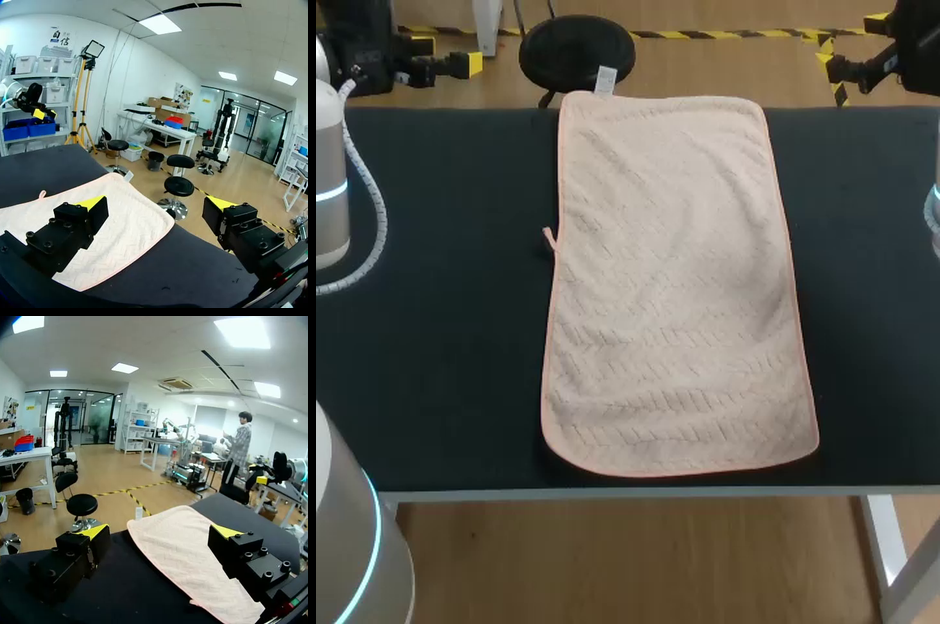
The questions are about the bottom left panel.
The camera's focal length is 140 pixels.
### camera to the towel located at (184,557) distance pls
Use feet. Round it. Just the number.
1

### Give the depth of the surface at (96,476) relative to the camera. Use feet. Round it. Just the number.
8

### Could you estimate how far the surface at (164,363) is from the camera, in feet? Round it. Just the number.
7

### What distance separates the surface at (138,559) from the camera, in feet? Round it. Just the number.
1

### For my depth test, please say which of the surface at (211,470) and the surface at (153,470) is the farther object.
surface at (211,470)

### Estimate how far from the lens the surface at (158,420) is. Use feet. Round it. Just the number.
14

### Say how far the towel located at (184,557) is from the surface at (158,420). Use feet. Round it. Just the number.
15

